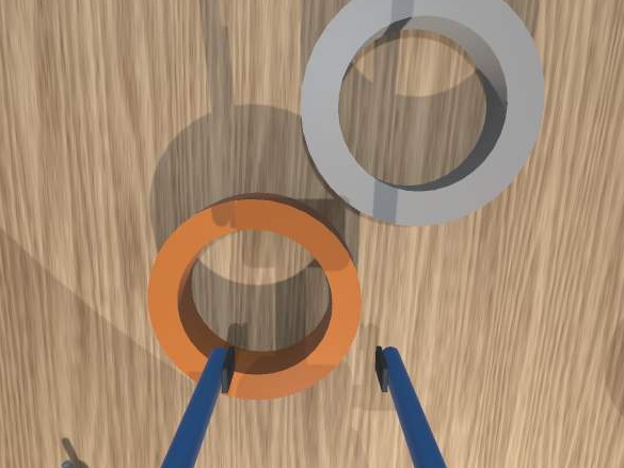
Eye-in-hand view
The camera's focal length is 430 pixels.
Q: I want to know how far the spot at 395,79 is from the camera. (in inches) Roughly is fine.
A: 8 inches.
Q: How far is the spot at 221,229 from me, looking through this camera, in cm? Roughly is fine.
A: 20 centimeters.
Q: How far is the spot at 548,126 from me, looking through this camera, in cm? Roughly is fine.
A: 21 centimeters.
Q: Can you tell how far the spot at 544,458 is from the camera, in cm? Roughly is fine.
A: 26 centimeters.
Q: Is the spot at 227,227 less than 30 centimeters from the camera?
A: Yes.
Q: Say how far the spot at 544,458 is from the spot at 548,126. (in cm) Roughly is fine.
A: 20 centimeters.
